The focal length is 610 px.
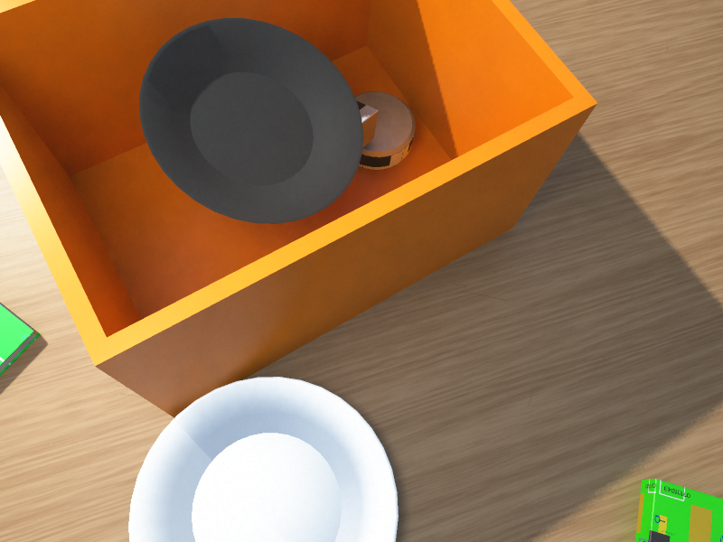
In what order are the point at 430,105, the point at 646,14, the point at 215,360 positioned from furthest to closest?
the point at 646,14 → the point at 430,105 → the point at 215,360

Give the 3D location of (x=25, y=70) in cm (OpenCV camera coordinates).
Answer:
(-28.3, -16.9, 51.7)

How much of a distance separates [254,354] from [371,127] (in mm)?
262

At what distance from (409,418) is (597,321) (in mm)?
224

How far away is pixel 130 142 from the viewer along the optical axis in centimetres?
66.3

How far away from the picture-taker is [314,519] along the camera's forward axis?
1.793 ft

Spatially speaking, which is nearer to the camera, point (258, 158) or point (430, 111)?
point (258, 158)

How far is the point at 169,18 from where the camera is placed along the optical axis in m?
0.552

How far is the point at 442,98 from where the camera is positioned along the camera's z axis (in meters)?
0.645

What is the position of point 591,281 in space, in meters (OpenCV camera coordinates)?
(0.245, 0.011, 0.654)

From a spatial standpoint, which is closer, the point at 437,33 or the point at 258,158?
the point at 258,158

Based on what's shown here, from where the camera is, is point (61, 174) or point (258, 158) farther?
point (61, 174)

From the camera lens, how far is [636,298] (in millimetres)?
650

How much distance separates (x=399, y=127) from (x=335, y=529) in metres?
0.408

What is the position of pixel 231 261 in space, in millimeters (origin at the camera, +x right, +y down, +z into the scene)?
(-134, -10, 633)

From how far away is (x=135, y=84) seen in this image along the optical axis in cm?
59.6

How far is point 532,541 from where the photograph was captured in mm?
555

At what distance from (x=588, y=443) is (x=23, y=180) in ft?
1.745

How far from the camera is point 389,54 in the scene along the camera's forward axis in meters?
0.705

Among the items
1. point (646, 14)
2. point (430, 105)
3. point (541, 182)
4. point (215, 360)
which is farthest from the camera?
point (646, 14)

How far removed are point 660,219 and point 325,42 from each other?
427 mm

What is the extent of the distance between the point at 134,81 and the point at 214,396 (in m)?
0.311

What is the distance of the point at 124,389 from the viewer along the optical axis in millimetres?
581
